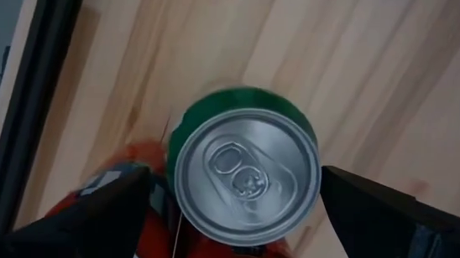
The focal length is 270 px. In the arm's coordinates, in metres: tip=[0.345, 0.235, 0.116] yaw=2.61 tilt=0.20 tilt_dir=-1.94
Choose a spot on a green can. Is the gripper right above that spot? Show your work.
Green can: pixel (247, 176)
Where the gripper would land: (232, 179)
Offset right in the picture ~ 0.006 m
Offset up in the picture ~ 0.004 m
Picture right, in the arm's axes = (cos(yaw), sin(yaw)) = (cos(2.61), sin(2.61)) = (-0.862, 0.507)
Picture up, in the arm's axes = (-sin(yaw), cos(yaw)) = (-0.507, -0.862)
Move = offset right * picture right + offset up * picture up = 0.006 * (-0.862, 0.507) + 0.004 * (-0.507, -0.862) = (-0.007, 0.000) m
Target = tip + move = (0.345, 0.235) + (-0.007, 0.000) = (0.338, 0.235) m
Distance to move = sqrt((-0.007)**2 + 0.000**2) = 0.007 m
Lined up (within 0.02 m)? 0.007 < 0.02, so yes
